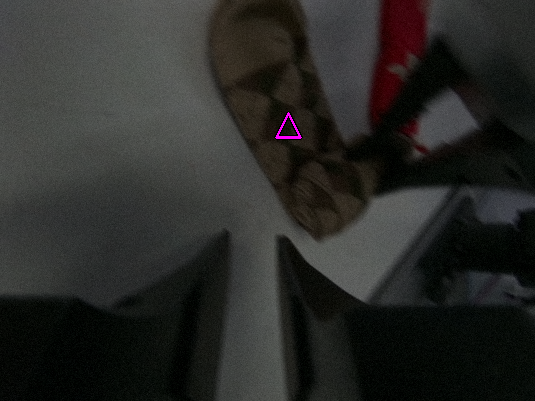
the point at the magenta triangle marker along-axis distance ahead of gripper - 81 mm
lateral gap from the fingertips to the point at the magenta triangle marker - right by 18 mm
